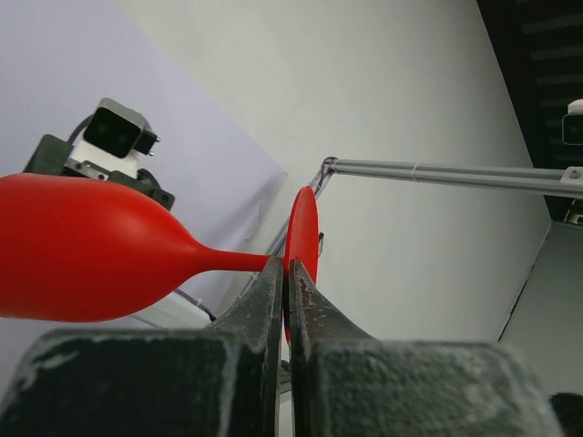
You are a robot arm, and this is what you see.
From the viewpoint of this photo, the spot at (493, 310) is 224.7 cm away.
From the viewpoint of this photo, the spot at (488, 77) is 183.8 cm away.
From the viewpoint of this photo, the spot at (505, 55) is 183.8 cm away.
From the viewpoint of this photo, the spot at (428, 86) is 151.9 cm away.
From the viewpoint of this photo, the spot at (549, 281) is 225.4 cm away.
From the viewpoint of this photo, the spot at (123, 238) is 16.5 cm away.
